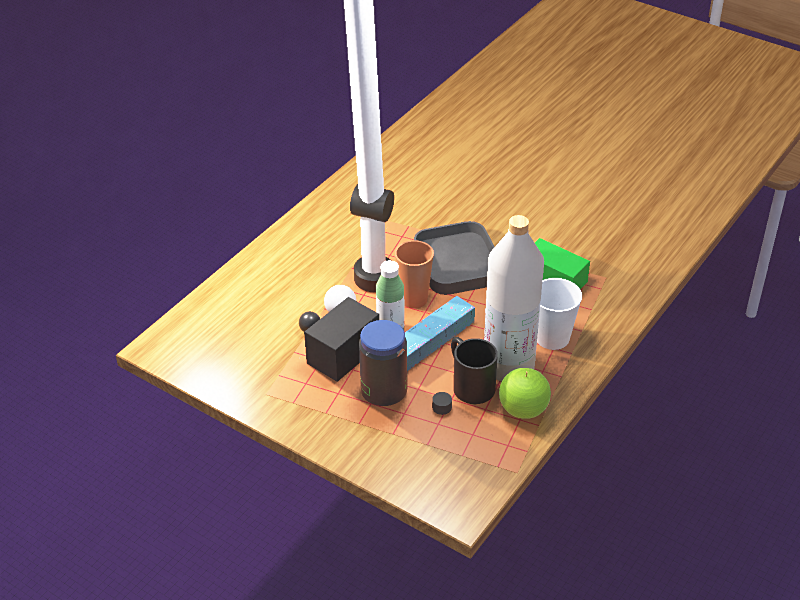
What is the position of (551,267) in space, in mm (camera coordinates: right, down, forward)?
(270, -58, 2287)

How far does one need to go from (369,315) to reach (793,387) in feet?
5.11

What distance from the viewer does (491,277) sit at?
6.639 ft

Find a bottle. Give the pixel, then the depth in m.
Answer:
[390, 294], 2.154 m

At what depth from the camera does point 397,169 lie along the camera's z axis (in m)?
2.59

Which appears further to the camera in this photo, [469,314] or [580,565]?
[580,565]

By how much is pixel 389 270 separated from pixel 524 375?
28.7 cm

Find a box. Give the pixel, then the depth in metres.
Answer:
(338,338), 2.120 metres

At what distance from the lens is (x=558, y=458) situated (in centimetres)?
311.5

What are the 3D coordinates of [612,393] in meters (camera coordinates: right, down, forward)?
(0.543, 0.239, 3.274)

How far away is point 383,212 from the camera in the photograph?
86.37 inches

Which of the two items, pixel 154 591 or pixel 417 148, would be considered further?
pixel 154 591

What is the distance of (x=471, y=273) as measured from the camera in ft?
7.71

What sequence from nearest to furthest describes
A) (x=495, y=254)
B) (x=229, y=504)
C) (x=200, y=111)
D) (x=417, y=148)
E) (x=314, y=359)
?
(x=495, y=254) < (x=314, y=359) < (x=417, y=148) < (x=229, y=504) < (x=200, y=111)

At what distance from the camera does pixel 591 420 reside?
320.6 centimetres

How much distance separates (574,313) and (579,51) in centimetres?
97.5

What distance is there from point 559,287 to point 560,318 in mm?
75

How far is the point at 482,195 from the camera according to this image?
2.53 metres

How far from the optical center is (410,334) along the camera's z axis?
2.18m
